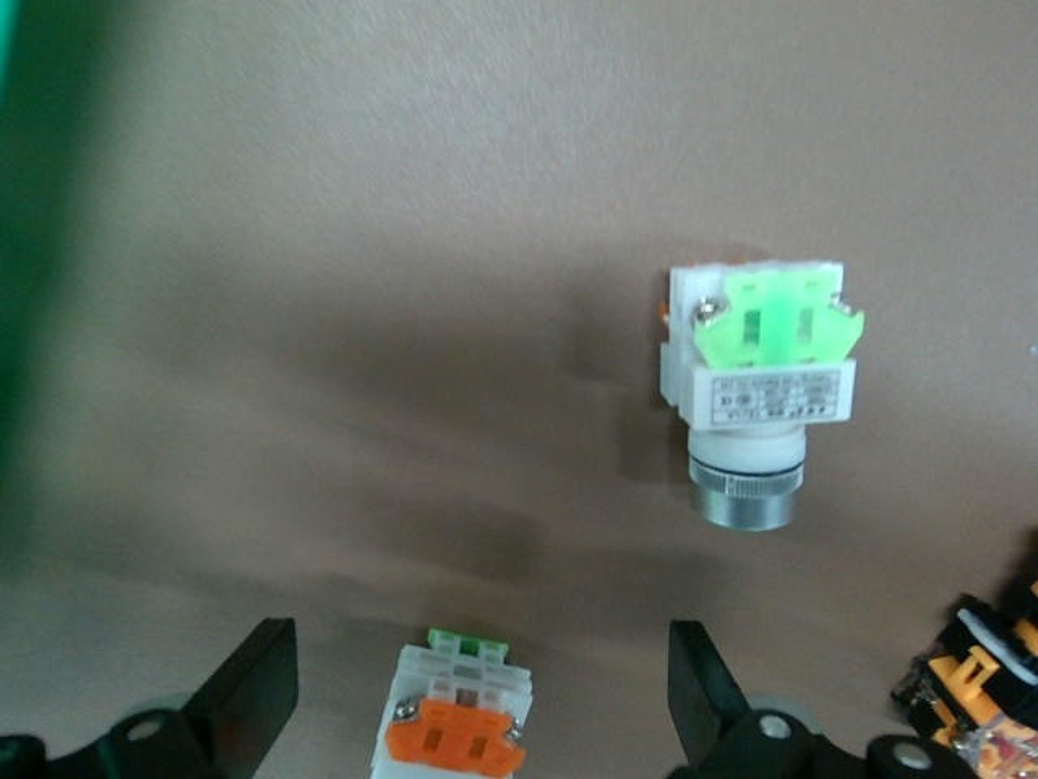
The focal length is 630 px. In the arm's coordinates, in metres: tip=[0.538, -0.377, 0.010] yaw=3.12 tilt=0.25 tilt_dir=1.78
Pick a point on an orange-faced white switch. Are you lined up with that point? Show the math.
Orange-faced white switch: at (456, 716)
Where the gripper would land: (484, 594)
Error right in the picture: about -0.008 m
Error up in the picture: about -0.028 m
Picture right, in the arm's axes = (cos(yaw), sin(yaw)) = (cos(3.12), sin(3.12)) = (-1.000, 0.022)
Picture up, in the arm's axes = (-sin(yaw), cos(yaw)) = (-0.022, -1.000)
Move = error right * picture right + error up * picture up = -0.008 * (-1.000, 0.022) + (-0.028) * (-0.022, -1.000) = (0.009, 0.028) m
Target = tip + move = (0.538, -0.377) + (0.009, 0.028) = (0.547, -0.349) m
Length of the move = sqrt(0.009^2 + 0.028^2) = 0.029 m
Lined up (within 0.02 m)? 0.029 >= 0.02, so no
